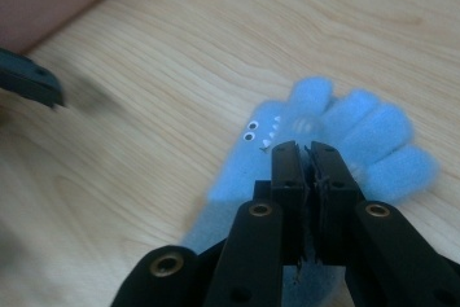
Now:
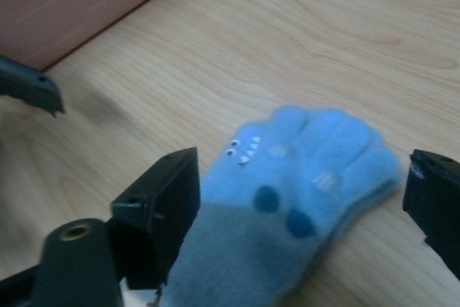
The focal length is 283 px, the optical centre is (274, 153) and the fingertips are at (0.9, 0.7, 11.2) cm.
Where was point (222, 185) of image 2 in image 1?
[243, 177]
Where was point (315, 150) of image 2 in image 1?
[345, 135]
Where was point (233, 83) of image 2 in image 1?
[243, 68]
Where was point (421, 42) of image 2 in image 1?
[443, 21]
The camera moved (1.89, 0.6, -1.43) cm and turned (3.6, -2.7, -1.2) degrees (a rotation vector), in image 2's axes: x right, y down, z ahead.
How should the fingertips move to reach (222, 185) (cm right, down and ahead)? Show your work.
Match in image 1: (243, 177)
Lens distortion: small
Corrected for the turn = (243, 177) rotated by (-3.6, 2.7, 1.2) degrees = (256, 194)
Parallax in x = 256 - 222 = 34 px
Pixels from centre = 256 - 274 = -18 px
Depth = (focal length * move right - pixels from centre * move ahead) / parallax = (283 * 1.89 - (-18) * (-1.43)) / 34 = (534.87 - 25.74) / 34 = 509.13 / 34 = 15.0 cm
Right of the camera = (x - centre x) * depth / focal length = (222 - 274) * 15.0 / 283 = -2.8 cm
Down from the camera = (y - centre y) * depth / focal length = (185 - 153) * 15.0 / 283 = 1.7 cm
From the fingertips = (right, down, depth) - fingertips = (-2.8, 1.7, 15.0) - (0.9, 0.7, 11.2) = (-3.7, 1.0, 3.8) cm
Between the fingers? no
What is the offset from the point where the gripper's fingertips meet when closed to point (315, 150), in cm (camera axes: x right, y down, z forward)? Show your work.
Match in image 1: (345, 135)
Lens distortion: small
Corrected for the turn = (345, 135) rotated by (-3.6, 2.7, 1.2) degrees = (359, 154)
Parallax in x = 359 - 315 = 44 px
Pixels from centre = 359 - 274 = 85 px
Depth = (focal length * move right - pixels from centre * move ahead) / parallax = (283 * 1.89 - 85 * (-1.43)) / 44 = (534.87 - (-121.55)) / 44 = 656.42 / 44 = 14.9 cm
Right of the camera = (x - centre x) * depth / focal length = (315 - 274) * 14.9 / 283 = 2.2 cm
Down from the camera = (y - centre y) * depth / focal length = (150 - 153) * 14.9 / 283 = -0.2 cm
From the fingertips = (right, down, depth) - fingertips = (2.2, -0.2, 14.9) - (0.9, 0.7, 11.2) = (1.3, -0.9, 3.7) cm
Between the fingers? no
